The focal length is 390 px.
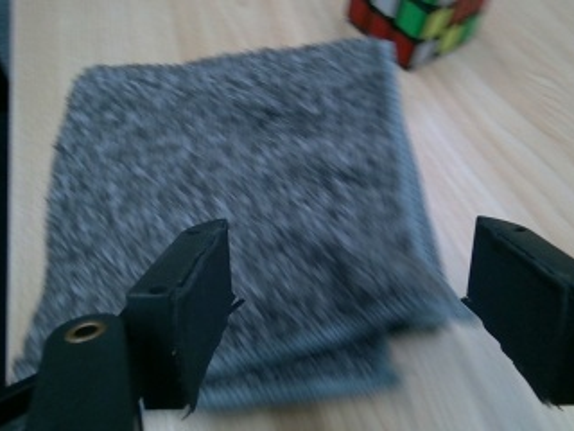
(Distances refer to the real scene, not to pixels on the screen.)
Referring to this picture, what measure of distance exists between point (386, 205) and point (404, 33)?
0.333 ft

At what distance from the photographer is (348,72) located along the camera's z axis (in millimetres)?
208

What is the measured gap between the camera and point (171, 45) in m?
0.218

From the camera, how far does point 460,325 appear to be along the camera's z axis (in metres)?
0.149

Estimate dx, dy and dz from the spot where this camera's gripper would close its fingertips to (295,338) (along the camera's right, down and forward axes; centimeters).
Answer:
(-1.4, 3.8, 3.1)

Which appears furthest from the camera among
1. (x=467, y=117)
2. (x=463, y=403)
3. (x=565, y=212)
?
(x=467, y=117)

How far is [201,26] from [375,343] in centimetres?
19.5

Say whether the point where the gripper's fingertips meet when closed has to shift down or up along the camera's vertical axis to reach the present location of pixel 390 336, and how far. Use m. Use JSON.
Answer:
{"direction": "down", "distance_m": 0.040}

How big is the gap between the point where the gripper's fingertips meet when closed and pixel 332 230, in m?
0.053

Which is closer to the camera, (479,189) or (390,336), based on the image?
(390,336)

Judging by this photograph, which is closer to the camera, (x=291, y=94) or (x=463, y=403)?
(x=463, y=403)

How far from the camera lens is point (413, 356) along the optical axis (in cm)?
14.4

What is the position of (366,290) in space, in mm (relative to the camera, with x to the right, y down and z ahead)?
(31, 29, 150)

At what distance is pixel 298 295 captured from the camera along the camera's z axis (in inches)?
5.94

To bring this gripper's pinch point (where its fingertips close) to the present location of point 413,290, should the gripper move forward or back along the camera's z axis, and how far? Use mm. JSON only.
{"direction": "forward", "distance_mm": 39}

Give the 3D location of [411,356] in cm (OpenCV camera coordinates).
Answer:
(4.7, 5.3, 14.4)

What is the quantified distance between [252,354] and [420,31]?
17.6 centimetres

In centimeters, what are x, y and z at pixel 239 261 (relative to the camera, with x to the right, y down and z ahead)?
(-1.9, 1.8, 15.8)

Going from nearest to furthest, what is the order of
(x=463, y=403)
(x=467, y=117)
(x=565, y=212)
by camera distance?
(x=463, y=403)
(x=565, y=212)
(x=467, y=117)

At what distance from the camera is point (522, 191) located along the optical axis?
0.591ft

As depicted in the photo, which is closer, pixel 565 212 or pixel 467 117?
pixel 565 212

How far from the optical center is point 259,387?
13.7 cm

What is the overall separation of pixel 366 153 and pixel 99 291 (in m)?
0.128

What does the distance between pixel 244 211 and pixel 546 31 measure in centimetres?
22.8

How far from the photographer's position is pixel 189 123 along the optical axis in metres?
0.194

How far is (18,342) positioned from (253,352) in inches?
3.30

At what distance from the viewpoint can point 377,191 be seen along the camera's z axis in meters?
0.174
